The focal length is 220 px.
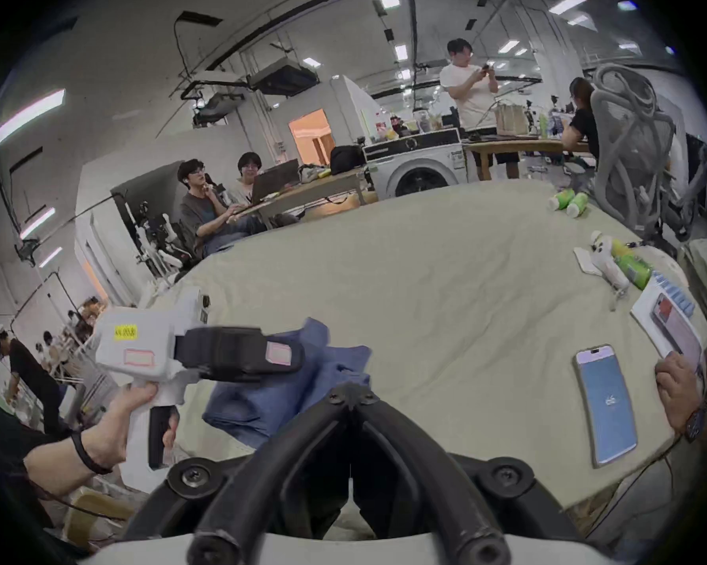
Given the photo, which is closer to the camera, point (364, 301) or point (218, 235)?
point (364, 301)

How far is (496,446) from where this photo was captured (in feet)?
0.508

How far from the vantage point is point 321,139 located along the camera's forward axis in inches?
212.08

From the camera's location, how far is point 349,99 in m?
4.597

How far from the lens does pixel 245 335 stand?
0.185 m

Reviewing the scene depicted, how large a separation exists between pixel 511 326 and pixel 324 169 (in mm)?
1472

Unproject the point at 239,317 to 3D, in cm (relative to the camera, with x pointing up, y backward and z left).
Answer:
(-8.6, -50.3, 28.0)

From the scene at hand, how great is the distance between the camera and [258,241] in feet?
3.733

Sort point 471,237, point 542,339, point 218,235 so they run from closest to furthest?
point 542,339, point 471,237, point 218,235

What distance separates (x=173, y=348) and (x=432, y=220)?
690 mm

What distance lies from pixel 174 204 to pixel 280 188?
16.014ft

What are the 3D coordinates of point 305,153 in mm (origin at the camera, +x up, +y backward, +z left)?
(3689, -5645, 1342)

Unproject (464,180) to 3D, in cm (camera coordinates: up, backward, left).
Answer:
(62.1, -116.9, -67.6)

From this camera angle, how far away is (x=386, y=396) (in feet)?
0.815

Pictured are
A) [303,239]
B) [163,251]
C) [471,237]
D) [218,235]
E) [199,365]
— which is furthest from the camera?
[163,251]

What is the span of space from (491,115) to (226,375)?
2.253 meters

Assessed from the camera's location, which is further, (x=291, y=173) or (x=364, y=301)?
(x=291, y=173)

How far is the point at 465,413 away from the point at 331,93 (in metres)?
6.718

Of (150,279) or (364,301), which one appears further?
(150,279)

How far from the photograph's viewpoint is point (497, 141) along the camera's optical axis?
94.7cm

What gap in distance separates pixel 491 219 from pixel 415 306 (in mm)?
401

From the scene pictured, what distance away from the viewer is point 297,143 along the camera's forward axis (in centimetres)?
546.8

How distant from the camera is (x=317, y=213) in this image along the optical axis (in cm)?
185.9
